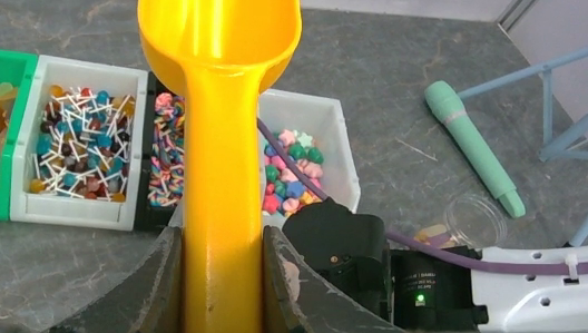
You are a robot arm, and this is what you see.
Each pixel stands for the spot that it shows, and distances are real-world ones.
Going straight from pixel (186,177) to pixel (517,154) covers 0.777 m.
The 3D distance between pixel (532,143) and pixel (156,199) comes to 0.642 m.
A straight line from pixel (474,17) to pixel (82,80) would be 0.841 m long.
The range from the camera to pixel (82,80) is 0.524 m.
